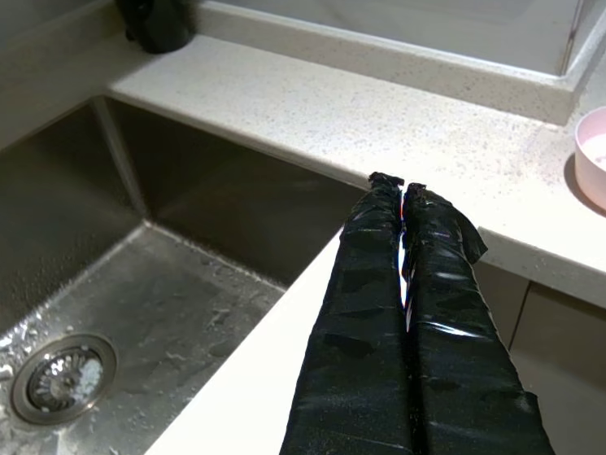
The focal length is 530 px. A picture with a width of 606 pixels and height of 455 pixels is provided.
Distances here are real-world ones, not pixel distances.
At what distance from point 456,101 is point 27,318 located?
1.902 feet

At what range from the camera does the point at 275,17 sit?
2.048ft

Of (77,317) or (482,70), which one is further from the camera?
(77,317)

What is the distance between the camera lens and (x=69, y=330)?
67.7 cm

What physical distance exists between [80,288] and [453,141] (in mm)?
513

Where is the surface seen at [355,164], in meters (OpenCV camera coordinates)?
(0.051, -0.058, 0.495)

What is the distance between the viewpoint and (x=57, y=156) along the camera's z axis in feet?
2.030

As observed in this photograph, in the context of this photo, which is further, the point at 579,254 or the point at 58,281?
the point at 58,281

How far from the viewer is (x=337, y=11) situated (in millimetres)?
579

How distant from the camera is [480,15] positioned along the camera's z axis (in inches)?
19.58

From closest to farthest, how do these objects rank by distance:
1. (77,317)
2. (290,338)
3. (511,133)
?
(290,338)
(511,133)
(77,317)

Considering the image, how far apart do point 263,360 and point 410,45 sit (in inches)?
14.38

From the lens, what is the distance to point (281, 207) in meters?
0.578

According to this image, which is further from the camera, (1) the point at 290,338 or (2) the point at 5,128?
(2) the point at 5,128

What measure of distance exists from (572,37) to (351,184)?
0.782ft

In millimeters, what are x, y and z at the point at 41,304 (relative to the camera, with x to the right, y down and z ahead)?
(-330, 98, 703)

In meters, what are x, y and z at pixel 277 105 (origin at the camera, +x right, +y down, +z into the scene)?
(-0.024, -0.129, 0.574)

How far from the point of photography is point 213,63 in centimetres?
64.1

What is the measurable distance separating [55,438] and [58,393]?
5.3cm

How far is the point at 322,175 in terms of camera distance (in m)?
0.513

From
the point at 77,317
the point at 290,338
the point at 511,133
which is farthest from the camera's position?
the point at 77,317

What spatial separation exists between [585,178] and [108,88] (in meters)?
0.508

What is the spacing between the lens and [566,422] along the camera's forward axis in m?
0.500
